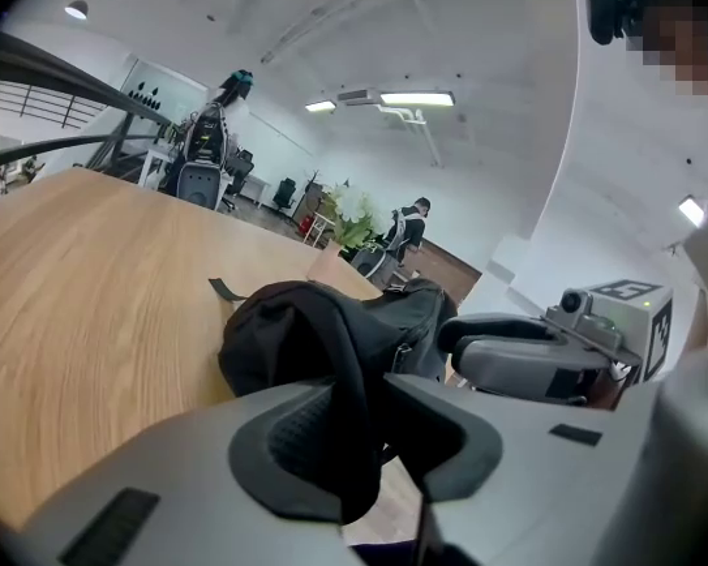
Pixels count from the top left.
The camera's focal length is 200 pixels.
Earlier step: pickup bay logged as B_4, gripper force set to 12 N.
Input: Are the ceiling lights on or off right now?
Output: The ceiling lights are on.
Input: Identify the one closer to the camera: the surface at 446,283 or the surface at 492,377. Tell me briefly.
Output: The surface at 492,377, I think.
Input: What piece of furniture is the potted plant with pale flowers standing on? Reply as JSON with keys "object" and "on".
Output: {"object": "potted plant", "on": "wooden table"}
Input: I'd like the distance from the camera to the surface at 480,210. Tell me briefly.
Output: It's about 274.3 centimeters away.
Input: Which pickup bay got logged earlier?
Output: The pickup bay was logged as B_4.
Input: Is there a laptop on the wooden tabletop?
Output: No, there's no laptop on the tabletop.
